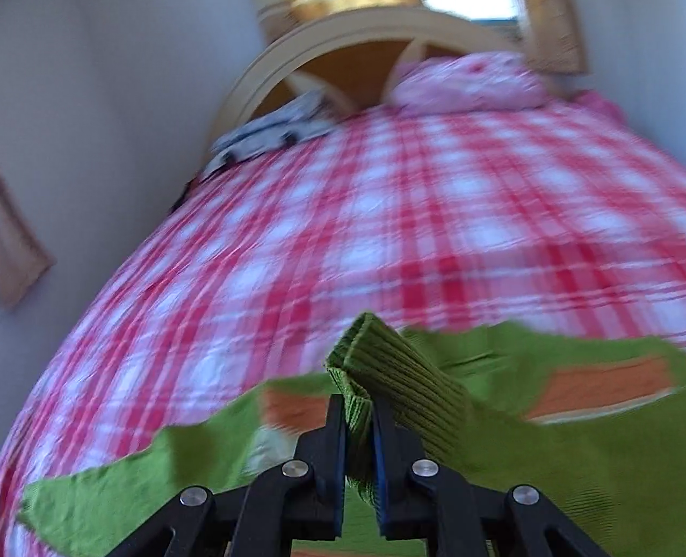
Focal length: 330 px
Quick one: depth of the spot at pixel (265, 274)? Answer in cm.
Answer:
45.6 cm or so.
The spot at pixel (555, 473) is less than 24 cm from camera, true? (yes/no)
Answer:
Yes.
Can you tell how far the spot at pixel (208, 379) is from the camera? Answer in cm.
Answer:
I'd estimate 32.4 cm.
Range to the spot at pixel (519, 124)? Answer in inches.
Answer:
The depth is 30.5 in.
